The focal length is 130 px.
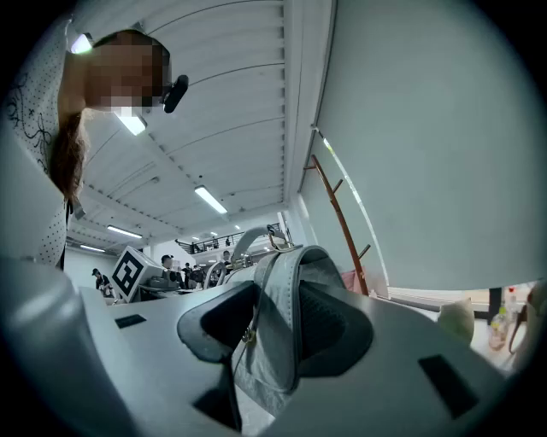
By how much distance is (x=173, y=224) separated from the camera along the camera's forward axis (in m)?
3.565

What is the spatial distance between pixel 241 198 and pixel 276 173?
46.42 inches

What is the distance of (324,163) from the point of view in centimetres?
158.7

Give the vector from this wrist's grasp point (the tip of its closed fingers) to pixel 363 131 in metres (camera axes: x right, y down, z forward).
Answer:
(0.722, -0.723, 0.672)

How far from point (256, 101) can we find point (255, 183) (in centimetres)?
177.6

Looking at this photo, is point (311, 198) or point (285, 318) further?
point (311, 198)

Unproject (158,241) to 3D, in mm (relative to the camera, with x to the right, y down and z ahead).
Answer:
(-4121, 943, 3706)

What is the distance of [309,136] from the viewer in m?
1.638

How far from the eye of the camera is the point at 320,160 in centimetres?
166.1

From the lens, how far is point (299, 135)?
67.00 inches

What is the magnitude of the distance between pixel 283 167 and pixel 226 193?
4.813 feet

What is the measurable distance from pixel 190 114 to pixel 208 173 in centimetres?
116.4

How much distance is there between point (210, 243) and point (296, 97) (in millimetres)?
4648

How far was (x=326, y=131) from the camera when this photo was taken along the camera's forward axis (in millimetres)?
1287

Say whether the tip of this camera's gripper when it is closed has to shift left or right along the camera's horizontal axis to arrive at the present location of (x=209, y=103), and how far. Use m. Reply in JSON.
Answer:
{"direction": "left", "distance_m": 0.734}

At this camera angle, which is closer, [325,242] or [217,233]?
[325,242]

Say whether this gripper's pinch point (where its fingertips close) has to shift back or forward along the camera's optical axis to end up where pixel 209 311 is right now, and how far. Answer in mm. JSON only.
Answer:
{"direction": "back", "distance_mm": 52}

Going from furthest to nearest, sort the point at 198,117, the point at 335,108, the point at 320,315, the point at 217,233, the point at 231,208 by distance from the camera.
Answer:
the point at 217,233 > the point at 231,208 > the point at 198,117 > the point at 335,108 > the point at 320,315

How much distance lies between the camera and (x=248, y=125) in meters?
1.585

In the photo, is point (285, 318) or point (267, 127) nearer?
point (285, 318)

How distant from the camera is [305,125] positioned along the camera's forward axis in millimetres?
1516

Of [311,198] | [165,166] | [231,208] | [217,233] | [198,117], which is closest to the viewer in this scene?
[198,117]

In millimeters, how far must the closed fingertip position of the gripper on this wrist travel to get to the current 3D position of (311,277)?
43

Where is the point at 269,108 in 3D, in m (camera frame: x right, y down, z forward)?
(-0.041, -1.437, 1.431)

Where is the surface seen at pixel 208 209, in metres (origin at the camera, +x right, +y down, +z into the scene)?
(-1.795, -0.180, 3.409)

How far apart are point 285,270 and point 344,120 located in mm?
1419

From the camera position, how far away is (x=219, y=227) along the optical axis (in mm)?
4128
